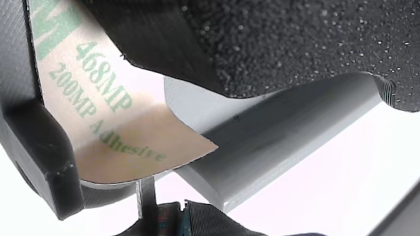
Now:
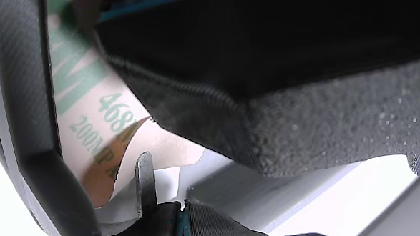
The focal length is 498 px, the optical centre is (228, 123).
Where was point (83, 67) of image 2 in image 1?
[59, 13]
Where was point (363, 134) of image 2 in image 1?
[312, 38]
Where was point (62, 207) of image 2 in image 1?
[40, 141]
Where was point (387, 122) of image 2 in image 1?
[333, 23]
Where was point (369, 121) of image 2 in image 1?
[314, 21]
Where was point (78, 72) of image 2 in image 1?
[54, 18]
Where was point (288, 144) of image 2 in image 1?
[240, 51]
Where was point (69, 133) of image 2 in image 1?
[49, 80]
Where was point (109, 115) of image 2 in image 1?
[87, 64]
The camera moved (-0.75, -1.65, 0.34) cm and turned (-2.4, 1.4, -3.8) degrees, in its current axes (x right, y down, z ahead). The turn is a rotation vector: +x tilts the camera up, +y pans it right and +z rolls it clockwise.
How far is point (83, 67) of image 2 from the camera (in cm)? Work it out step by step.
Match in image 1: (59, 13)
Lens distortion: too large to triangulate
Estimated depth ≈ 7.9 cm
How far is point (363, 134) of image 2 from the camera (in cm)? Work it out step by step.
Match in image 1: (312, 38)
Lens distortion: too large to triangulate
Estimated depth ≈ 6.9 cm
